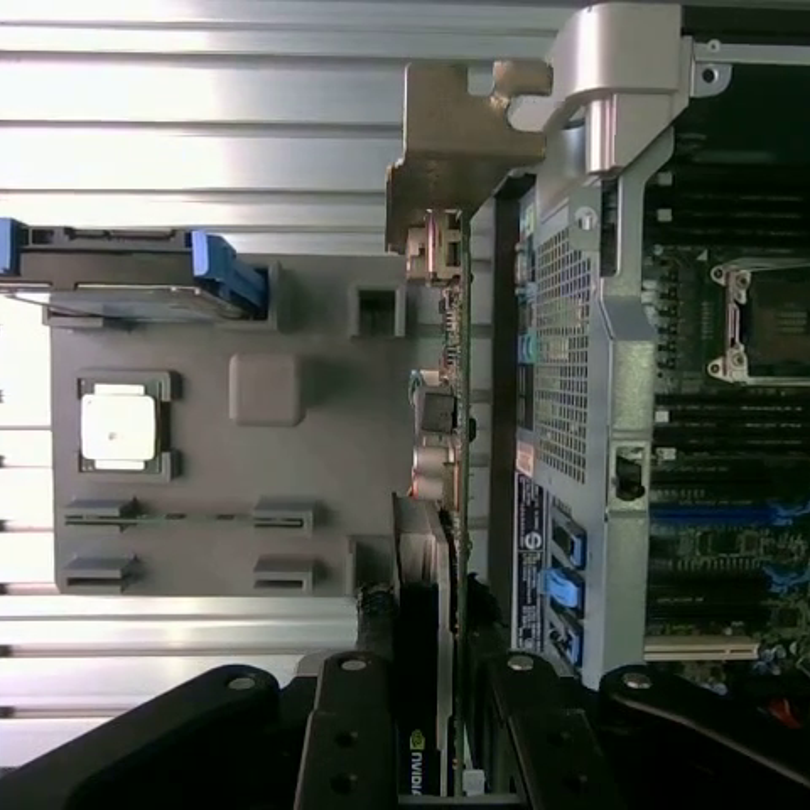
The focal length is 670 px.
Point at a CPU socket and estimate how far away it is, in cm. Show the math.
Pixel: (793, 313)
Endpoints: (787, 386), (790, 261)
Size in pixels = sqrt((790 - 787)**2 + (386 - 261)**2) = 125 px
Real size ~ 7.4 cm
Distance = focal length * real size / size in pixels = 670 * 7.4 / 125 = 39.7 cm
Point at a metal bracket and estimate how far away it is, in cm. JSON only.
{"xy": [463, 144], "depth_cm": 11.6}
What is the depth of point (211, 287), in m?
0.260
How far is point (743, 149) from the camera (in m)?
0.368
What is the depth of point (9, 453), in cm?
40.6
